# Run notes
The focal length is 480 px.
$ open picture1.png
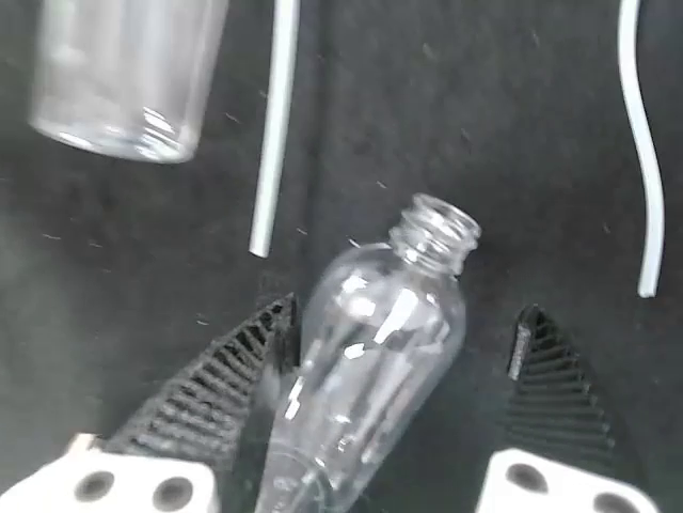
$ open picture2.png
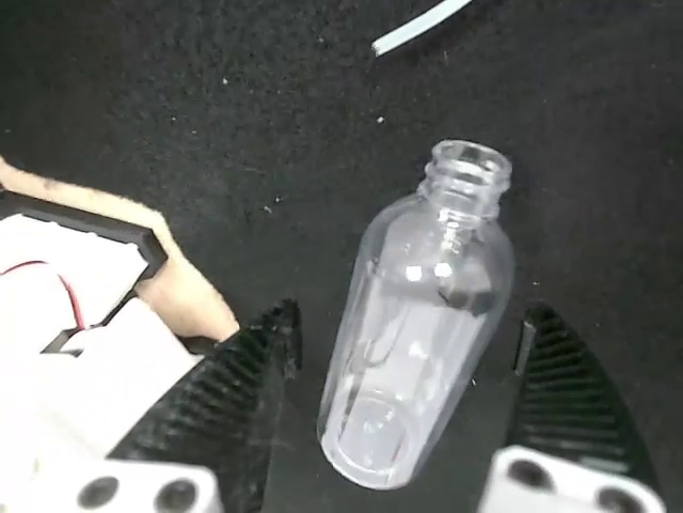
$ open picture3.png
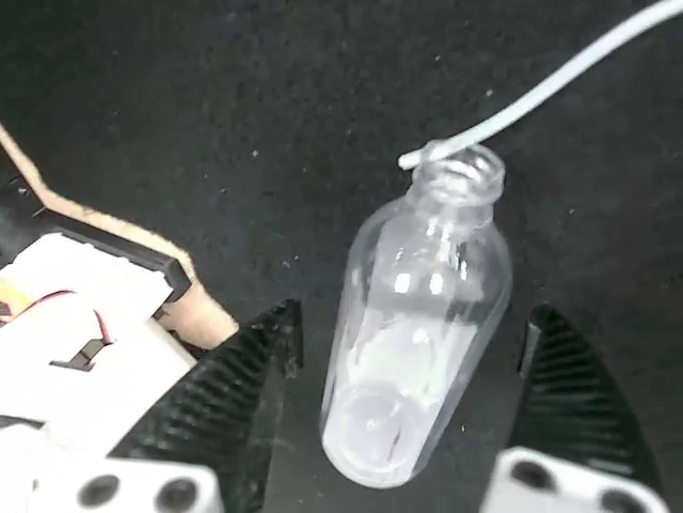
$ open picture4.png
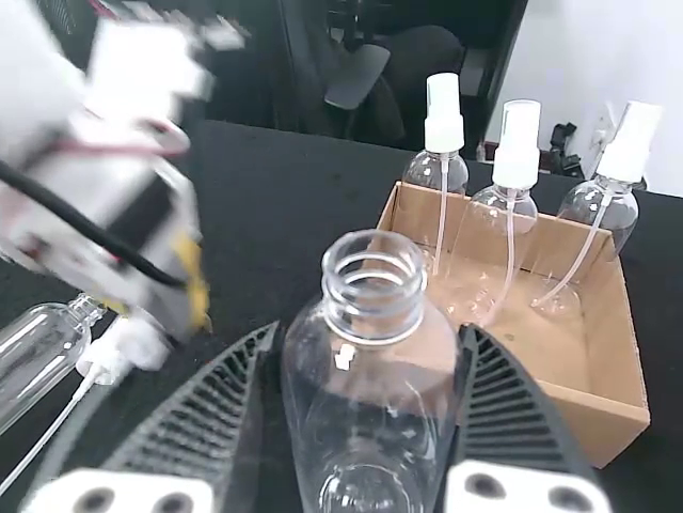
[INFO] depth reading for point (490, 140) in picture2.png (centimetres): 13.3
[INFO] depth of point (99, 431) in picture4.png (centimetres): 25.8
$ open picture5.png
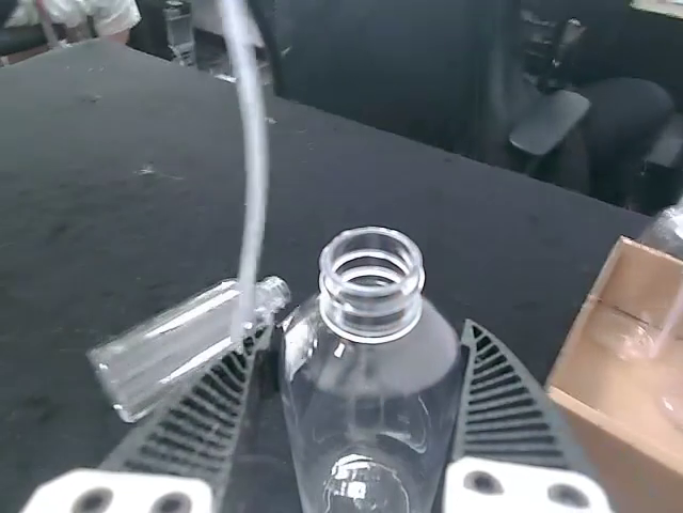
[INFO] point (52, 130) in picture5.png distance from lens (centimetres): 43.2
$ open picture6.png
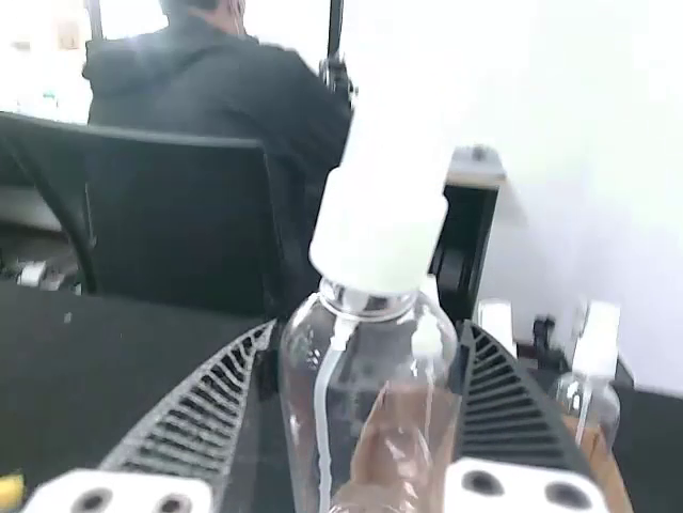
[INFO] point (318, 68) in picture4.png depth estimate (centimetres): 78.4
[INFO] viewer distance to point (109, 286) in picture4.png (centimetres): 16.3
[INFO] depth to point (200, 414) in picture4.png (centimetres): 9.4
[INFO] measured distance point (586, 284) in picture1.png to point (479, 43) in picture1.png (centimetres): 7.2
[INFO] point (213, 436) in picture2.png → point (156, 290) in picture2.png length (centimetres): 11.3
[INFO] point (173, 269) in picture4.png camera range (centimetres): 17.4
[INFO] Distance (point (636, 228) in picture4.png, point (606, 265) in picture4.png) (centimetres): 11.2
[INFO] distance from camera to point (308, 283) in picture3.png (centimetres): 16.8
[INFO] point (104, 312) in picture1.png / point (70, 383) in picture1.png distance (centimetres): 4.2
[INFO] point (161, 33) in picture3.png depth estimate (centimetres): 13.1
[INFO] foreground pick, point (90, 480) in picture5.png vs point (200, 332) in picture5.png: point (90, 480) in picture5.png
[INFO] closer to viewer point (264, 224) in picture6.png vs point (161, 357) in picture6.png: point (161, 357) in picture6.png
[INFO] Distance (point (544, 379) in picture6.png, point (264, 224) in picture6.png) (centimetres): 44.3
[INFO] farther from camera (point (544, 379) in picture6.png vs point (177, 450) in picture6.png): point (544, 379) in picture6.png
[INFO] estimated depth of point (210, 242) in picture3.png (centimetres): 17.0
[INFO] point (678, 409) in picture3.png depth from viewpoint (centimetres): 15.3
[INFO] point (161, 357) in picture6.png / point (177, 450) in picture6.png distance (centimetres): 37.3
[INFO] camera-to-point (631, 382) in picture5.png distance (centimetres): 28.1
